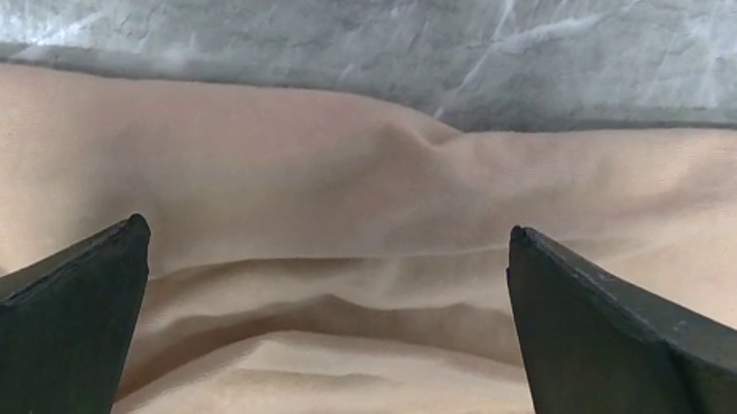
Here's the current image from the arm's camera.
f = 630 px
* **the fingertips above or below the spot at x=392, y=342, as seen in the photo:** above
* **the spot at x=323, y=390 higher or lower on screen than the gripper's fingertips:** lower
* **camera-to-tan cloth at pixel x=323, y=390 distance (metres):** 0.20
